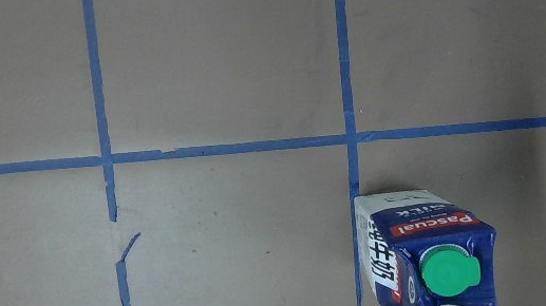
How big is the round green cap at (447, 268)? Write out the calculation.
Real size ≈ 3.4 cm
Endpoints: (424, 281), (473, 256)
Size in the image = √((473 - 424)² + (281 - 256)²) = 55 px
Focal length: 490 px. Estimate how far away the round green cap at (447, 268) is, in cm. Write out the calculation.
Depth = focal length × real size / size in the image = 490 × 3.4 / 55 = 30.3 cm
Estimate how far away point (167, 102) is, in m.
0.48
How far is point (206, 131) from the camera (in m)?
0.49
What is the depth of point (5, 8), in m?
0.47
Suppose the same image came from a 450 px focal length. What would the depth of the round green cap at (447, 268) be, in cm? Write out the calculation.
Depth = focal length × real size / size in the image = 450 × 3.4 / 55 = 27.8 cm
